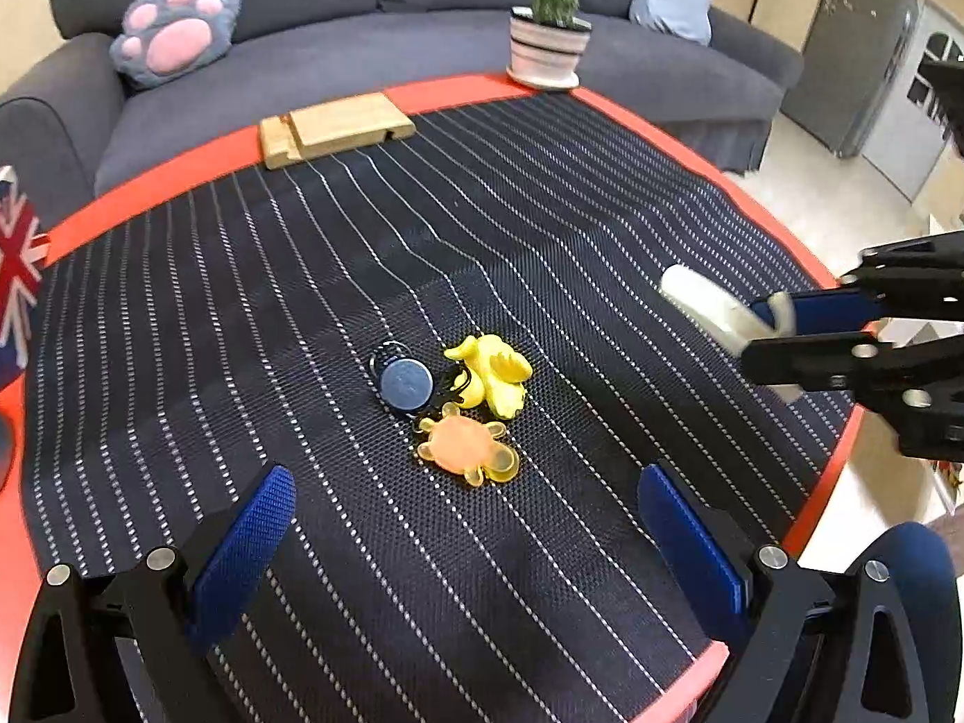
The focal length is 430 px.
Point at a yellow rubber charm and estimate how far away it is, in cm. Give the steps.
Location: (498, 370)
Endpoints: (475, 406), (496, 335)
Span in the image = √((496 − 475)² + (406 − 335)²) = 74 px
Physical span ≈ 3.2 cm
Distance = focal length × physical span / span in the image = 430 × 3.2 / 74 = 18.6 cm
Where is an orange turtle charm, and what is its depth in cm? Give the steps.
Location: (467, 449)
Endpoints: (419, 426), (518, 467)
Span in the image = √((518 − 419)² + (467 − 426)²) = 107 px
Physical span ≈ 4.4 cm
Distance = focal length × physical span / span in the image = 430 × 4.4 / 107 = 17.7 cm
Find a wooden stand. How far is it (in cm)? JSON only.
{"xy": [336, 126], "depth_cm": 30.9}
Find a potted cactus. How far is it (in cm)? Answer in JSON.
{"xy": [548, 32], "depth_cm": 35.6}
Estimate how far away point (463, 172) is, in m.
0.30
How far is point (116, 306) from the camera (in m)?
0.21
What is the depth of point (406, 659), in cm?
12.8
